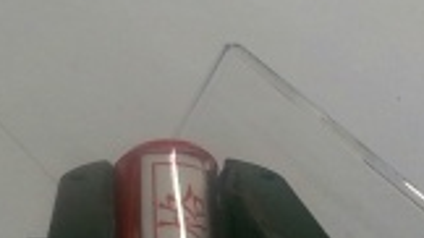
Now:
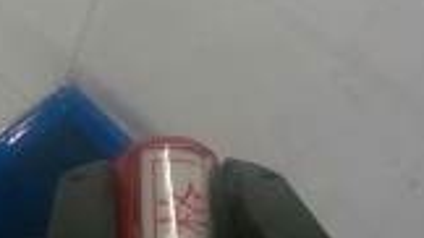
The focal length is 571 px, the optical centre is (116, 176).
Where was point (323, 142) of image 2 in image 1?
out of view
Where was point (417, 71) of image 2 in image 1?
[404, 224]
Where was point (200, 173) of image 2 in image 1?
moved
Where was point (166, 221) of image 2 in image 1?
moved
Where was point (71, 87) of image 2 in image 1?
hidden
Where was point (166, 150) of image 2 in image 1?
moved
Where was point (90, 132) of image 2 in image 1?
out of view
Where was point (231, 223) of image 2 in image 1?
on the gripper
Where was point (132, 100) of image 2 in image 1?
hidden
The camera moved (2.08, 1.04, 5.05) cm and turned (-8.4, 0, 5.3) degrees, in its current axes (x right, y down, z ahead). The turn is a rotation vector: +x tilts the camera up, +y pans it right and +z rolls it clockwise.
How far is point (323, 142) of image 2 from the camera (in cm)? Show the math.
Match in image 1: out of view, so can't triangulate
Depth by eye ≈ 19.7 cm
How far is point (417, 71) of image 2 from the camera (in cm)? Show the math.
Match in image 1: (404, 224)
Lens distortion: small
Corrected for the turn = (404, 224) rotated by (8.4, 0, -5.3) degrees = (404, 113)
Shift in y = 113 - 71 = 42 px
Pixels from centre = 113 - 176 = -63 px
Depth = (focal length · move down - pixels from centre · move ahead) / shift = (571 · 1.04 - (-63) · 5.05) / 42 = (593.84 - (-318.15)) / 42 = 911.99 / 42 = 21.7 cm
